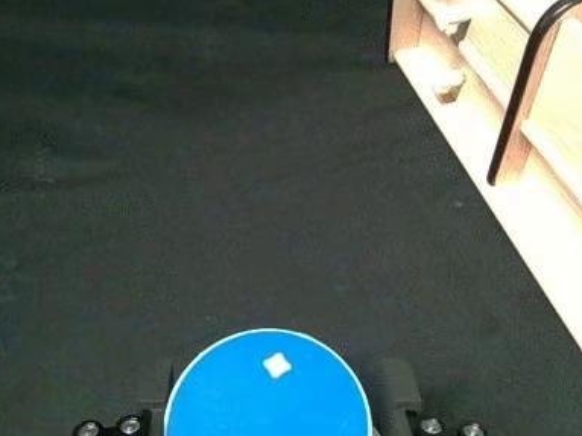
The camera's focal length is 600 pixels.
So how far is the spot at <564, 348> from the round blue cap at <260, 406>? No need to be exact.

13 centimetres.

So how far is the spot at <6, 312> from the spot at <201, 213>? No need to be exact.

9 centimetres.

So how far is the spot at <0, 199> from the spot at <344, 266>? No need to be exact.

17 centimetres.

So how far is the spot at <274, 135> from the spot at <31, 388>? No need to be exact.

16 centimetres.

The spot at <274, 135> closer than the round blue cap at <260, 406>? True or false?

False.

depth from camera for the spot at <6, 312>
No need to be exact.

24 centimetres.

